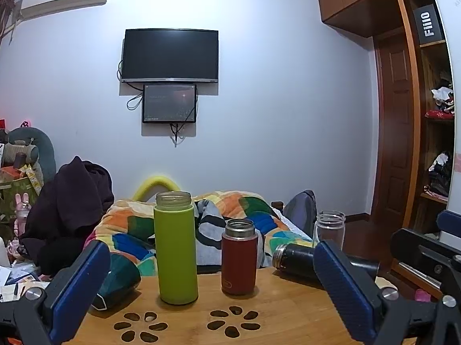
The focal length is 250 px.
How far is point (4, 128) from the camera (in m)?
1.526
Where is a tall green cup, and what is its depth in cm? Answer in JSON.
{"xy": [175, 248], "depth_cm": 35.1}
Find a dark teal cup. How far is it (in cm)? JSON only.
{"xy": [117, 279], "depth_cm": 33.6}
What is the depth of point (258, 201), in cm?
113.1
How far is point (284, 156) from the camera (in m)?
2.069
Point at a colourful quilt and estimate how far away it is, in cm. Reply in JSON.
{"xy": [236, 209], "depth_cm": 108.9}
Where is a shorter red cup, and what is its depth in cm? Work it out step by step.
Position in the image: (239, 257)
Endpoints: (221, 257), (258, 257)
Span in the image = 258 - 221 = 37 px
Actual span ≈ 6.1 cm
Distance = focal length × actual span / span in the image = 250 × 6.1 / 37 = 41.2 cm
